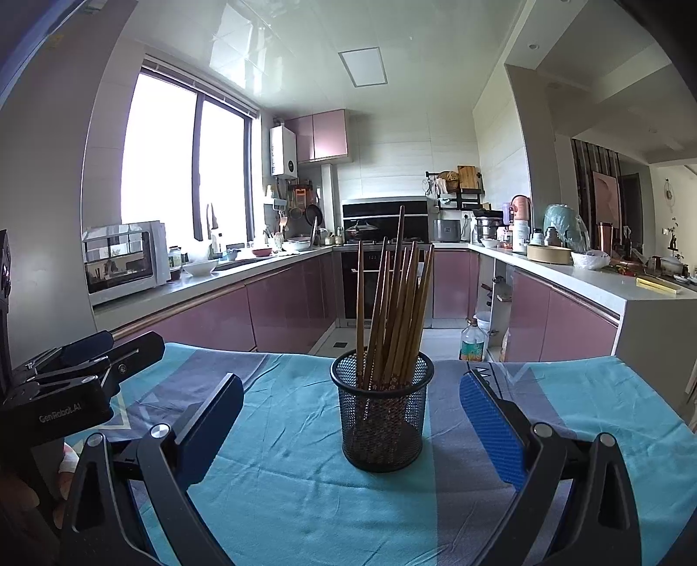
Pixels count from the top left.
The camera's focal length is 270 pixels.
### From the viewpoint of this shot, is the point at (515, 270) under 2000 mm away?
yes

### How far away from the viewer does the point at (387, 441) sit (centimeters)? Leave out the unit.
20.2

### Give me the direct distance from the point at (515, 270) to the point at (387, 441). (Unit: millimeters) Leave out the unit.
1238

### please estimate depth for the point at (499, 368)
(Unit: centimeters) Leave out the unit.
34.3

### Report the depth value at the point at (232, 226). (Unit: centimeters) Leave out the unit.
204.4

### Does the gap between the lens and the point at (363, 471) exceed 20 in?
no

